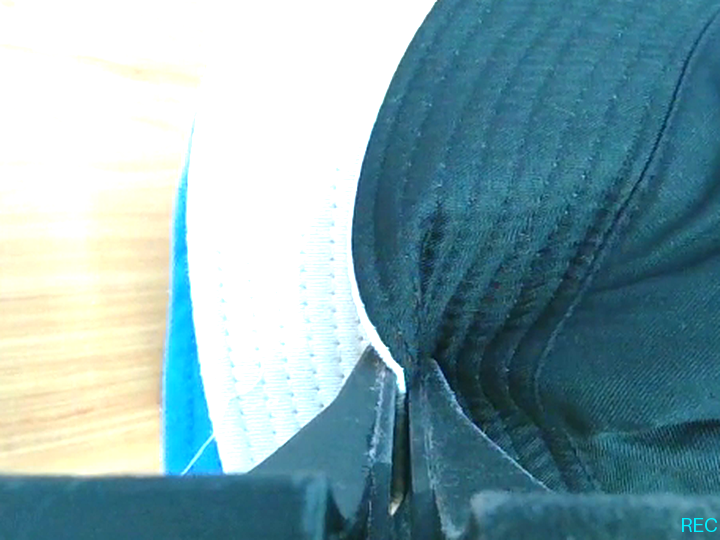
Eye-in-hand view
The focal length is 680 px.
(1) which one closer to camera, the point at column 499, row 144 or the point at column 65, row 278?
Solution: the point at column 499, row 144
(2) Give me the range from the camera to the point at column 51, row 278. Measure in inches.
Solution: 10.1 inches
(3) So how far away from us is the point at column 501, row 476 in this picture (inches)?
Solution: 3.2 inches
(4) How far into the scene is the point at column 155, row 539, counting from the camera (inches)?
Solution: 1.3 inches
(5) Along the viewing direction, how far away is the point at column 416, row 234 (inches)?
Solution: 5.4 inches
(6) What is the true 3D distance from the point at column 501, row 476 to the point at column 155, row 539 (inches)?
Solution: 2.3 inches
